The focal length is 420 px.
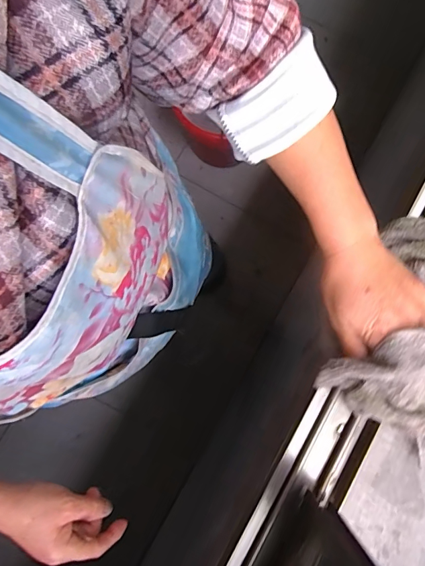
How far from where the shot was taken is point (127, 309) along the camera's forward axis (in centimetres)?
29.9

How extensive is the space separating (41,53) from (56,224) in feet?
0.251

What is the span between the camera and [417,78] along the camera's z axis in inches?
88.56

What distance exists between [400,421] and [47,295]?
11.89 inches

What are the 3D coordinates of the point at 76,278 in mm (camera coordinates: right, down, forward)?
(-74, -2, 239)

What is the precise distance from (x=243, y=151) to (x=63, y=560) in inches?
17.71

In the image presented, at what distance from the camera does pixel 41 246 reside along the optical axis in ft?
0.750

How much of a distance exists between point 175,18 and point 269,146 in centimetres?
13.9

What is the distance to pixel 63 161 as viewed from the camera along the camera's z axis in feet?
0.657

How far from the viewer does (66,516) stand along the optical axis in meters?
0.452

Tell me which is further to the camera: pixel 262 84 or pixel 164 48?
pixel 262 84

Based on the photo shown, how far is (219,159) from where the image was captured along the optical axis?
1494 millimetres

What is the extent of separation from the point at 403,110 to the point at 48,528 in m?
2.562

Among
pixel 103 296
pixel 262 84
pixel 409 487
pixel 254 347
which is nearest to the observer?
pixel 103 296

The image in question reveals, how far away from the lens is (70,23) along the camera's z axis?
175 mm

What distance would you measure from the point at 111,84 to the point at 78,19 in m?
0.028

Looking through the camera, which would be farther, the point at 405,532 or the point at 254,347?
the point at 254,347

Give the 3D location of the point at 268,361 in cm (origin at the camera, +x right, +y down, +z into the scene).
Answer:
(18.1, 25.2, 131.6)

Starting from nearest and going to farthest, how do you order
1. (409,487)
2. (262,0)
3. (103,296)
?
(103,296) < (262,0) < (409,487)

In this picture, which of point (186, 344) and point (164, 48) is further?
point (186, 344)

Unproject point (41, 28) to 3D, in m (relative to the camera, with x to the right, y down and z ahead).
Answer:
(-0.066, -0.100, 0.172)

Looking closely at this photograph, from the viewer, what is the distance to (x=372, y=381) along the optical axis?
0.350m

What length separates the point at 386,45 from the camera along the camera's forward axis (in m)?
2.415
